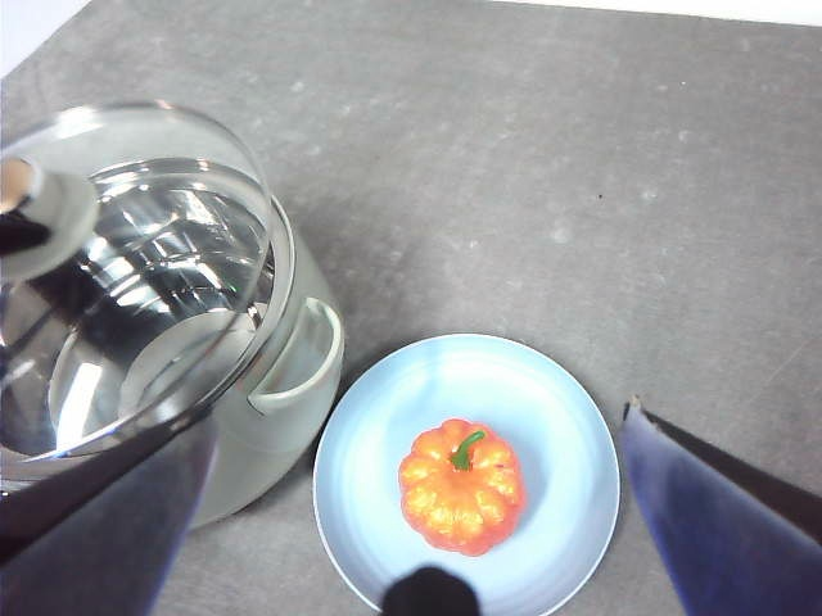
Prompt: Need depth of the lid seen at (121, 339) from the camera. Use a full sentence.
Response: Along the camera's viewing axis, the lid seen at (121, 339) is 45.4 cm out.

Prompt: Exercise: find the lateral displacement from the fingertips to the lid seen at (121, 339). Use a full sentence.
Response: The left/right displacement of the lid seen at (121, 339) relative to the tool tip is 23.3 cm left.

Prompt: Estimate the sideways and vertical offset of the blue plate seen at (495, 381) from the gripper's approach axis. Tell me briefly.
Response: Go 5.6 cm right and 13.6 cm down.

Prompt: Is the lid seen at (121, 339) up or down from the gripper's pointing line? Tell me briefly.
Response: You'd move down.

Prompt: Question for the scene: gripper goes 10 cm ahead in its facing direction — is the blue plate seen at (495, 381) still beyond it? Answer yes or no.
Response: Yes.

